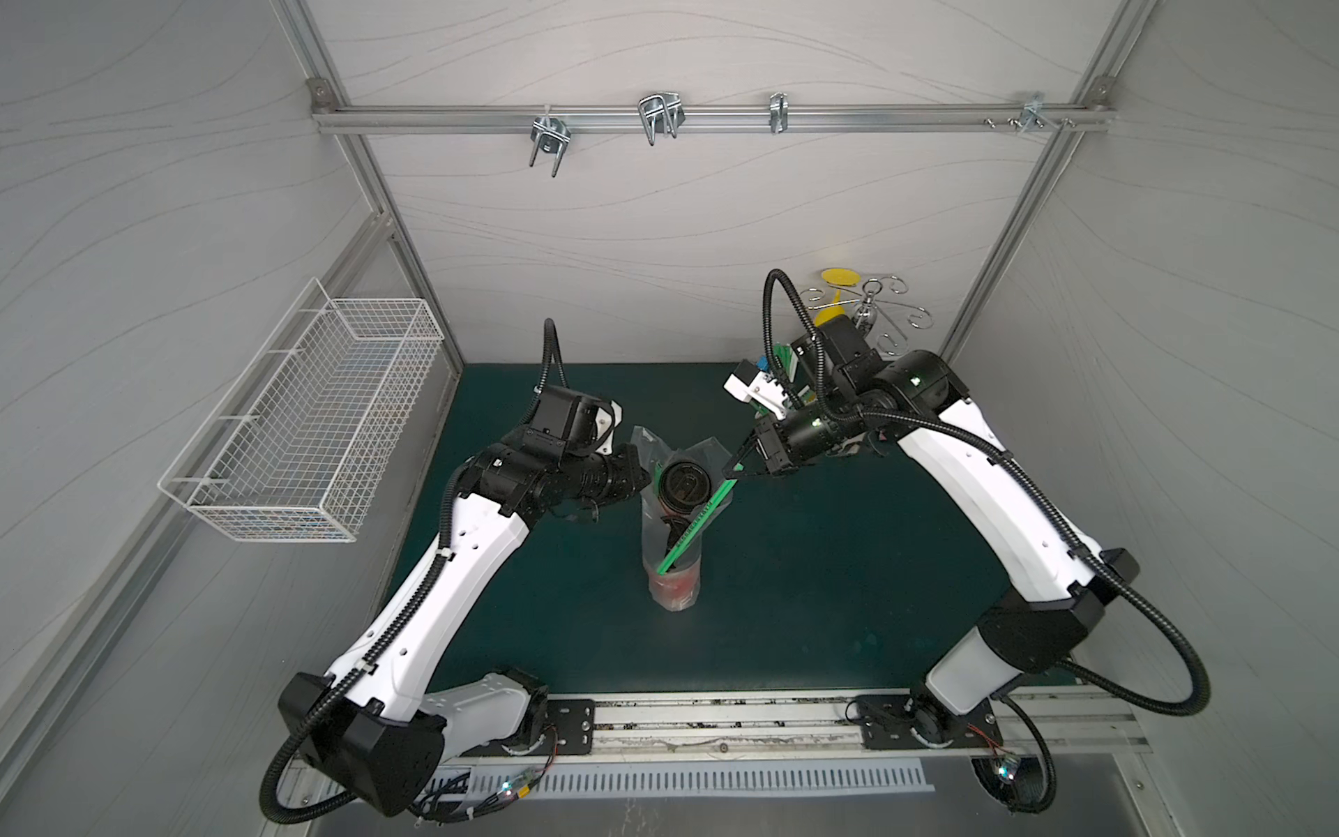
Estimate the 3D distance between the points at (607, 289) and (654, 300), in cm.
10.5
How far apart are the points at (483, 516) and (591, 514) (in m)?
0.184
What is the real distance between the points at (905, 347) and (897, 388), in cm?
46.3
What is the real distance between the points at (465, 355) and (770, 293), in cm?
91.7
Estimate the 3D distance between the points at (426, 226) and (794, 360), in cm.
81.4
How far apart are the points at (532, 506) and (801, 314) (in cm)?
32.9
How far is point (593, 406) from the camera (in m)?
0.577
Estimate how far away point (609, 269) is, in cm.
107.8
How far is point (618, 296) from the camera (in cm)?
112.1
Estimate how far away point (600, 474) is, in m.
0.616
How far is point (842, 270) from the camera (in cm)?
105.4
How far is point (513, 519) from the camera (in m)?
0.469
